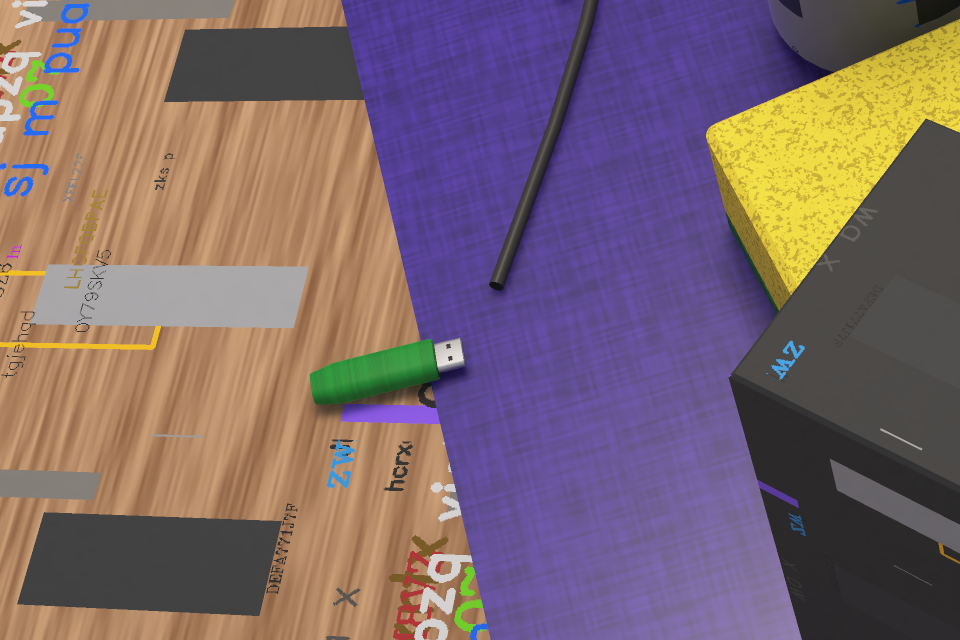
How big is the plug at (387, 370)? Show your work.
Physical size ≈ 3.8 cm
Edge pixels: (311, 389), (463, 352)
Apparent size = √((463 − 311)² + (389 − 352)²) = 156 px
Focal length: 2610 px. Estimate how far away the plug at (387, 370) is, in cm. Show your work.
Distance from the camera = focal length × physical size / apparent size = 2610 × 3.8 / 156 = 63.6 cm
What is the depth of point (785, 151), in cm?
60.2
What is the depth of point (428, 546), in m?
0.610
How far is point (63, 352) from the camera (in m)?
0.668
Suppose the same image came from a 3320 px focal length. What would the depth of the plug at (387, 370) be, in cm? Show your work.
Distance from the camera = focal length × physical size / apparent size = 3320 × 3.8 / 156 = 80.9 cm
